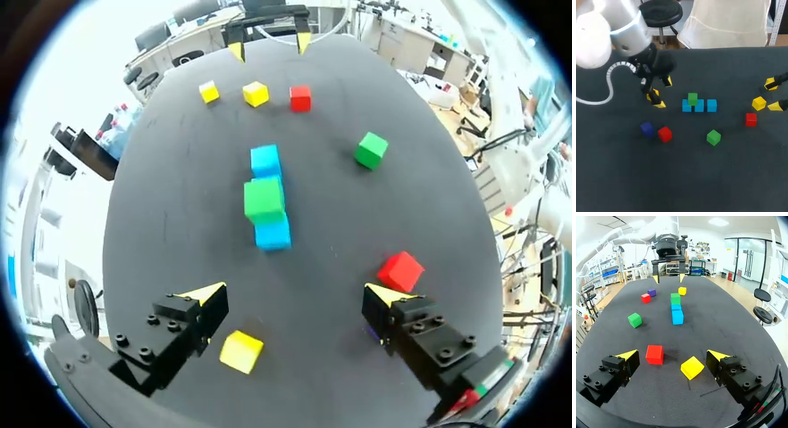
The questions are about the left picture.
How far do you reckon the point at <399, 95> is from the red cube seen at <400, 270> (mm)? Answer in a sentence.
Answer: The vector from the point at <399, 95> to the red cube seen at <400, 270> has a length of 341 millimetres.
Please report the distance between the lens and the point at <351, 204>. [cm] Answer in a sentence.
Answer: Looking through the camera, the point at <351, 204> is about 20.7 centimetres away.
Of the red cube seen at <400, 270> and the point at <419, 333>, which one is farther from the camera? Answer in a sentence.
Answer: Of the point at <419, 333> and the red cube seen at <400, 270>, the one with the larger depth is the red cube seen at <400, 270>.
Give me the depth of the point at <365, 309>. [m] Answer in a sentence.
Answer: The depth of the point at <365, 309> is 0.099 metres.
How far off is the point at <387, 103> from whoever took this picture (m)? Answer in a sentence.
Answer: The distance from the camera to the point at <387, 103> is 0.268 metres.
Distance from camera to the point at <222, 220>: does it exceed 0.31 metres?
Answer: no
